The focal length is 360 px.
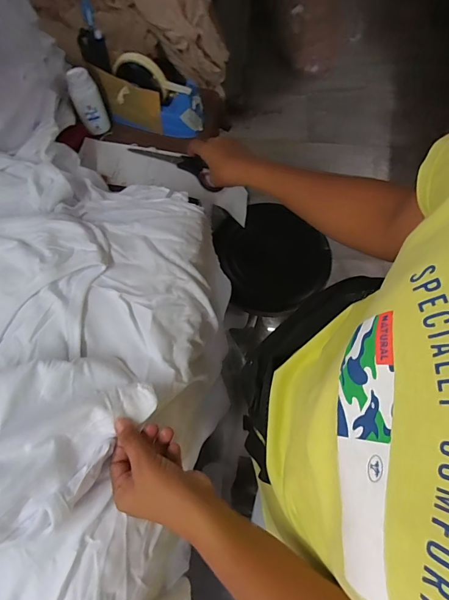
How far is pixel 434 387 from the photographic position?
0.615 ft

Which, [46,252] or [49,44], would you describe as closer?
[46,252]

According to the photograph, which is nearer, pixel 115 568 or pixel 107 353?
pixel 115 568

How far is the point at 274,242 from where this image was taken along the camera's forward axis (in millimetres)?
963

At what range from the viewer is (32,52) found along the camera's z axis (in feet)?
1.666

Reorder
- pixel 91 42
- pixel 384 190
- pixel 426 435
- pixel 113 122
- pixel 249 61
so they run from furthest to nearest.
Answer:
pixel 249 61 > pixel 113 122 > pixel 91 42 > pixel 384 190 > pixel 426 435

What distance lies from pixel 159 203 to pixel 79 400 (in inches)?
10.63

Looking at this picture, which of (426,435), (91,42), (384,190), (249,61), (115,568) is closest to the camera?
(426,435)

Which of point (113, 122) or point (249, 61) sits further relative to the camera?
point (249, 61)

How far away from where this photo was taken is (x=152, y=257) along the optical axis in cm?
44.9

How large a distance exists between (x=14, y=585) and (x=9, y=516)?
0.067 m

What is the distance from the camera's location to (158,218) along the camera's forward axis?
1.545 ft

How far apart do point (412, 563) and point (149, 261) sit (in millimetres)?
377

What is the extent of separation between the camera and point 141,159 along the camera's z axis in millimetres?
601

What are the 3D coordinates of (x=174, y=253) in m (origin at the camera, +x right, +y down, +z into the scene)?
(-0.064, -0.060, 0.461)

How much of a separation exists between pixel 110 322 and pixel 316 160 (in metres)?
1.457

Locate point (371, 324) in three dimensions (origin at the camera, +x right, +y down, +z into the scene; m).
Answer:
(0.094, 0.015, 0.228)

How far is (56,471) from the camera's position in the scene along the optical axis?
13.30 inches

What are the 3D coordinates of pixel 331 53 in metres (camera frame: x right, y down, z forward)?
(0.501, -1.153, 1.671)

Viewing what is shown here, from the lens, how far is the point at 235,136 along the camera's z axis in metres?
1.615

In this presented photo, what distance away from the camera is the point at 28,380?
1.227 ft

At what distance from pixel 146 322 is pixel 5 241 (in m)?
0.197

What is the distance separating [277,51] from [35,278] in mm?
1638
